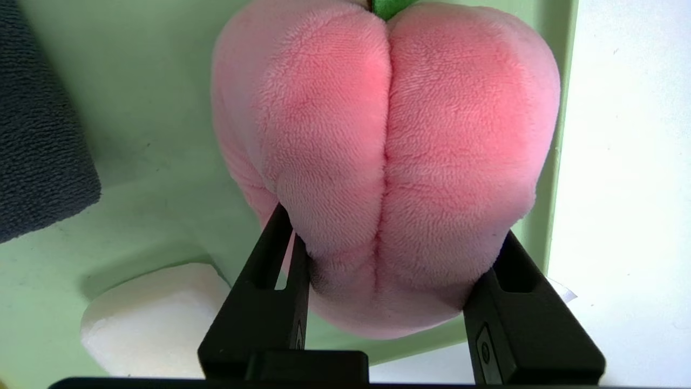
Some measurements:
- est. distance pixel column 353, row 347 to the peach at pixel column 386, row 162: 0.164 m
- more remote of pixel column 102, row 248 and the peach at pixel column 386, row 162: Pixel column 102, row 248
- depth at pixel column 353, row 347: 0.212 m
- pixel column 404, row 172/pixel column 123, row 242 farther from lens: Pixel column 123, row 242
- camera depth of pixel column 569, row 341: 0.073 m
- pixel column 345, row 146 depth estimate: 0.077 m
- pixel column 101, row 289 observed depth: 0.168 m
